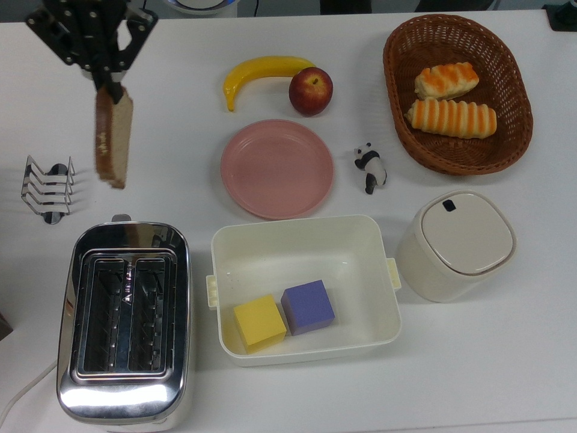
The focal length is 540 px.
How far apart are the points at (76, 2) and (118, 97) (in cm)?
10.5
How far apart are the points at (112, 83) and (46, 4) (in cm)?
9.5
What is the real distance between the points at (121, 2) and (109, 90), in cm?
10.0
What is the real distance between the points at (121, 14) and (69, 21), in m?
0.051
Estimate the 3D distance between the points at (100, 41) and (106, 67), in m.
0.032
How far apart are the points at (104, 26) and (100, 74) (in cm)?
6.2
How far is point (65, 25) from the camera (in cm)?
50.7
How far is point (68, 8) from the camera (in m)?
0.499
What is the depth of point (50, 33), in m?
0.528
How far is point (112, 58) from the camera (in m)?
0.542
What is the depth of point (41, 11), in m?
0.519
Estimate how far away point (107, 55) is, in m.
0.528
